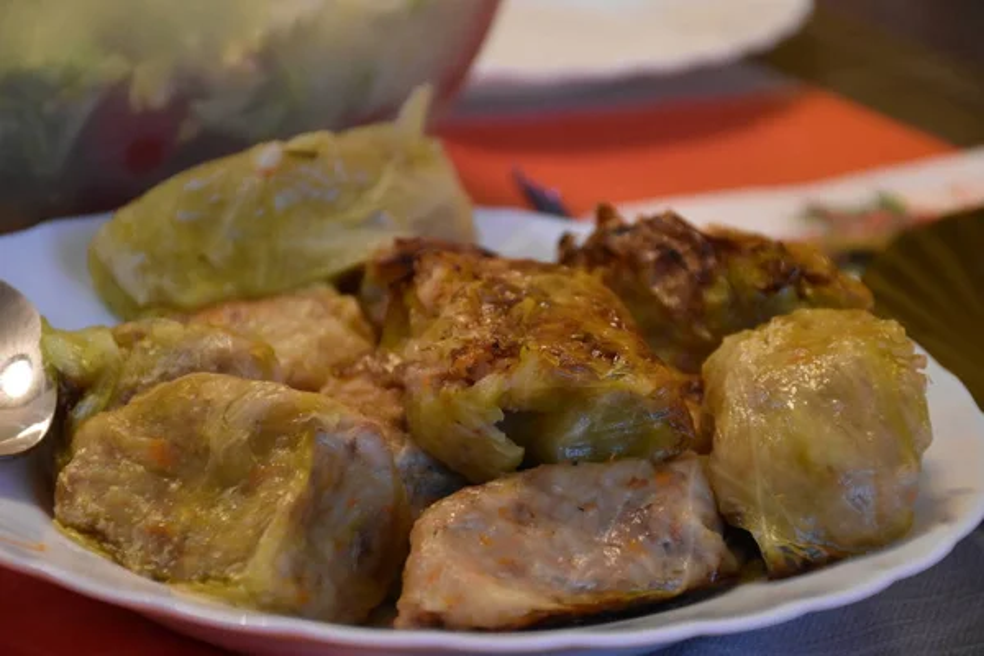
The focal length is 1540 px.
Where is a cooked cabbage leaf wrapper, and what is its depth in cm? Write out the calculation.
Position in the image: (279, 217)
Edge pixels: (92, 273), (450, 164)
Apparent size = √((450 − 92)² + (273 − 164)²) = 374 px
Physical size ≈ 9.9 cm
Depth = focal length × physical size / apparent size = 1540 × 9.9 / 374 = 40.8 cm
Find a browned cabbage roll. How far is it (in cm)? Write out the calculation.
Position in the image: (241, 496)
Edge pixels: (71, 460), (405, 532)
Apparent size = √((405 − 71)² + (532 − 460)²) = 342 px
Physical size ≈ 7.0 cm
Depth = focal length × physical size / apparent size = 1540 × 7.0 / 342 = 31.5 cm
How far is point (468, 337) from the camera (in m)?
0.334
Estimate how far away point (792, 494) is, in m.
0.323
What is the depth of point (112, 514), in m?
0.316
